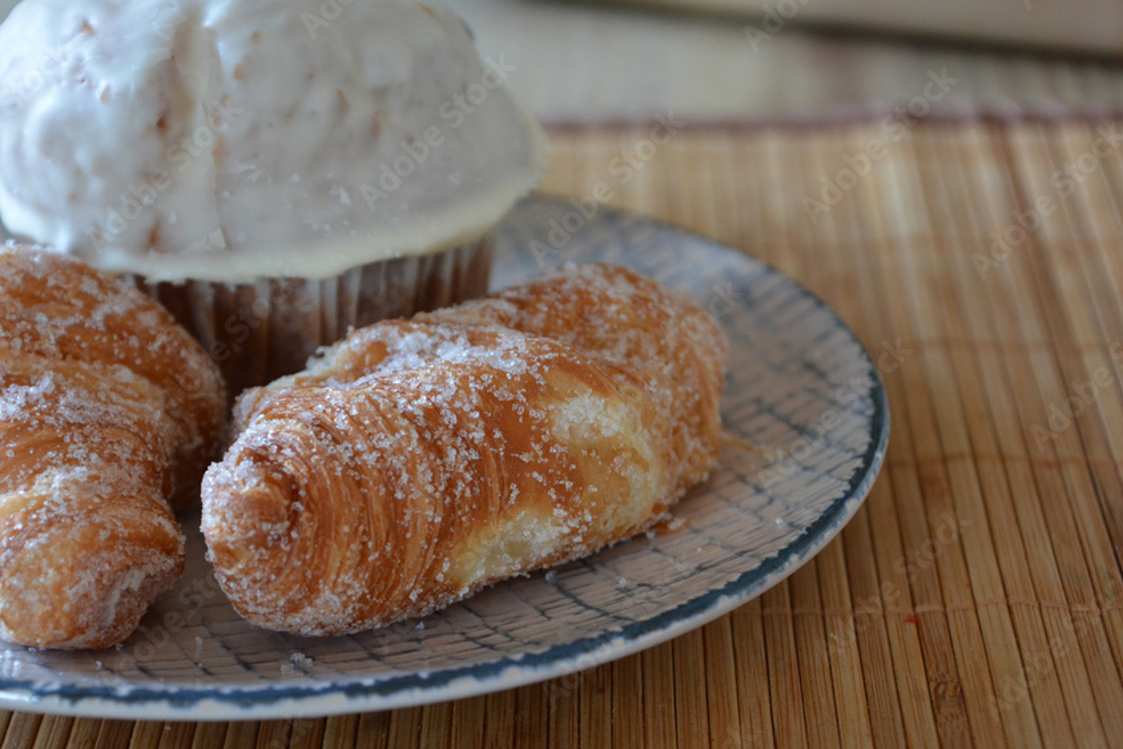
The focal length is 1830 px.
the croissant seen at 465,449 compared to the paper cupcake liner, nearer: The croissant
3D dist the point at 1043,182 to the paper cupcake liner seen at 313,309: 0.213 m
the point at 262,624 ↔ the croissant seen at 465,449 distance: 0.044 m
which farther the point at 1043,182 or the point at 262,624: The point at 1043,182
distance camera to the point at 502,439: 0.308 m
